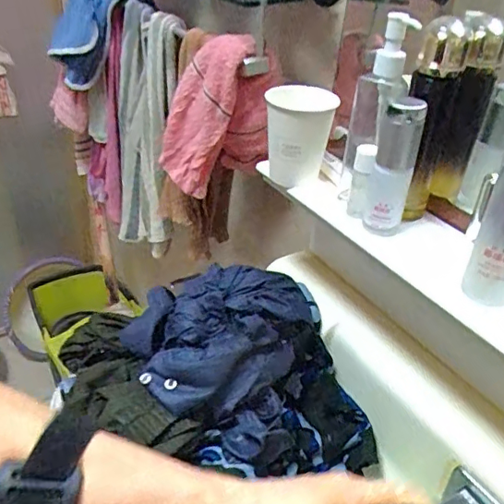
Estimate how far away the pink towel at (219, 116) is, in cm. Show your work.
Opposite edges: (231, 34), (202, 199)
Physical span ≈ 20.9 cm
Span in the image = √((231 − 202)² + (199 − 34)²) = 168 px
Focal length ≈ 530 px
Depth = focal length × physical span ÷ span in the image = 530 × 20.9 ÷ 168 = 65.9 cm
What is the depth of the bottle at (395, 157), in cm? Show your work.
Opposite edges: (409, 96), (376, 233)
Physical span ≈ 12.8 cm
Span in the image = √((409 − 376)² + (233 − 96)²) = 141 px
Depth = focal length × physical span ÷ span in the image = 530 × 12.8 ÷ 141 = 48.1 cm
